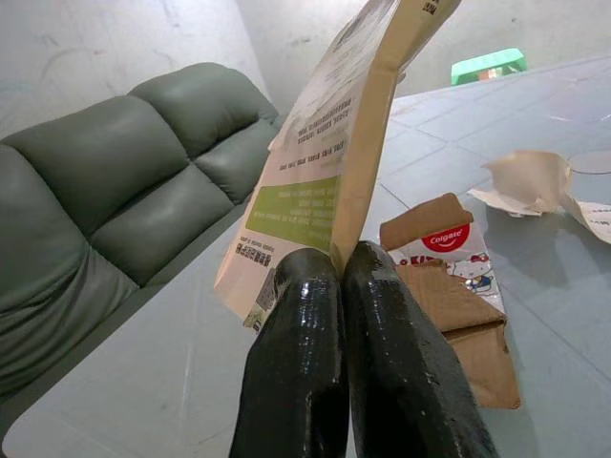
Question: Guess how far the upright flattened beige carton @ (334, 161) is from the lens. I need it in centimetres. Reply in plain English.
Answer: The upright flattened beige carton @ (334, 161) lies at roughly 10.8 centimetres from the camera.

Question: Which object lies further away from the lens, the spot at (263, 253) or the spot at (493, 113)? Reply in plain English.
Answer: Of the spot at (263, 253) and the spot at (493, 113), the more remote from the camera is the spot at (493, 113).

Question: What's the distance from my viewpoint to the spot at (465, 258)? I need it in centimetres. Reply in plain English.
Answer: The z-distance from the camera to the spot at (465, 258) is 25.2 centimetres.

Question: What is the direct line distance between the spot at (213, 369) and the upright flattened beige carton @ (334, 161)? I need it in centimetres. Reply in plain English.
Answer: A straight line from the spot at (213, 369) to the upright flattened beige carton @ (334, 161) would be 20.5 centimetres long.

